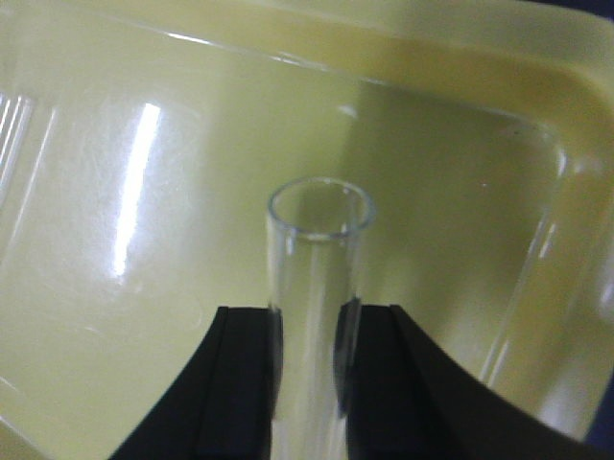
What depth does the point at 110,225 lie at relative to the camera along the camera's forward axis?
208 millimetres

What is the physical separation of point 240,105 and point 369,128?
0.051m

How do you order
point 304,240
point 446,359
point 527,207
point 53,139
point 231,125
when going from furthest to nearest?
point 53,139
point 231,125
point 527,207
point 304,240
point 446,359

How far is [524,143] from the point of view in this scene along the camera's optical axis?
0.466ft

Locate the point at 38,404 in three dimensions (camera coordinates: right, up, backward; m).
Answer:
(-0.131, -0.093, -0.233)

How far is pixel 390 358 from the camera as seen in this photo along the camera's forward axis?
0.094 meters

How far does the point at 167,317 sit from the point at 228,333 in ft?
0.355

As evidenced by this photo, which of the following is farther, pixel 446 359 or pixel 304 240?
pixel 304 240

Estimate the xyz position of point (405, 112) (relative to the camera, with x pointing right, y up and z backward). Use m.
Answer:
(0.032, 0.034, -0.155)

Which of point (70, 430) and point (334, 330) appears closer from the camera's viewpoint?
point (334, 330)

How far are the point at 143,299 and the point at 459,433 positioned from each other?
0.543 ft

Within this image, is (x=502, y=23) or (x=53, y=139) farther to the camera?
(x=53, y=139)

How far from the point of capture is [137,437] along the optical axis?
70 millimetres

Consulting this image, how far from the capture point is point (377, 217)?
162 millimetres

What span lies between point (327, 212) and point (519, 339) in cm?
7.7

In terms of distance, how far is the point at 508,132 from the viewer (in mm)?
144

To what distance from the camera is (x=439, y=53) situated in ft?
0.421

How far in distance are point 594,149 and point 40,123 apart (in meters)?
0.221

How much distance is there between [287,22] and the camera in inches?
5.70

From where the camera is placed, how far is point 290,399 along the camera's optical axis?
0.393 ft

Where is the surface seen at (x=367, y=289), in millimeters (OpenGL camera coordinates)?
(22, -27, -166)

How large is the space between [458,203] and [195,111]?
10.6cm

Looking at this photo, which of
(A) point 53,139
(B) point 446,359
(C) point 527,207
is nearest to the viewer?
(B) point 446,359
